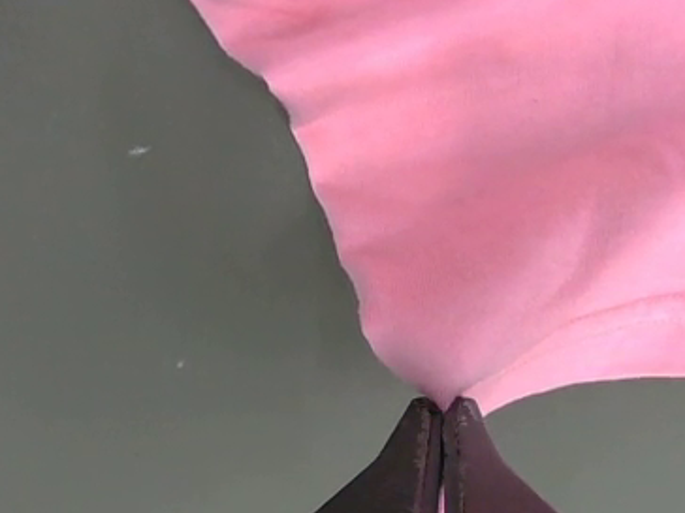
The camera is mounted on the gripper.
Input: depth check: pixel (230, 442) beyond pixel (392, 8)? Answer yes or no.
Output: yes
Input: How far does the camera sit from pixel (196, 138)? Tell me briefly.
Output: Roughly 16.8cm from the viewpoint.
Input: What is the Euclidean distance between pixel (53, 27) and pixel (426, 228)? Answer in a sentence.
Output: That's roughly 8.6cm.
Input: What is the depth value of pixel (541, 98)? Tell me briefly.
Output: Depth: 16.3cm.
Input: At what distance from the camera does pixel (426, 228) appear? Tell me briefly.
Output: 16.6cm from the camera.
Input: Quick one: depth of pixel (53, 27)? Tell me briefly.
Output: About 15.9cm from the camera.
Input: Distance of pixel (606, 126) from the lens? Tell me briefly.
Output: About 16.5cm from the camera.
